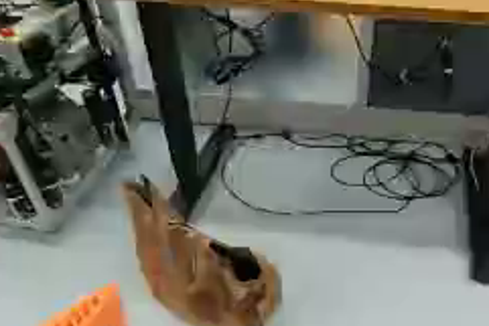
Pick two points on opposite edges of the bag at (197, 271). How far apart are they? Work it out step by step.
True size: about 37.6 cm
Opposite edges: (131, 228), (270, 318)
Size in pixels = sqrt((270 - 131)^2 + (318 - 228)^2) = 166 px
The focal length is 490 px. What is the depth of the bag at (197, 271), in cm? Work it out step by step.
Depth = focal length * true size / size in pixels = 490 * 37.6 / 166 = 111.0 cm
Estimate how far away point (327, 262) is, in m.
1.320
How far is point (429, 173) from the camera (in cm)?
161.9
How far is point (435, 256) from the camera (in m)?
1.343
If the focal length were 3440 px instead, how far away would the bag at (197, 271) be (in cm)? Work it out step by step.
Depth = focal length * true size / size in pixels = 3440 * 37.6 / 166 = 779.2 cm
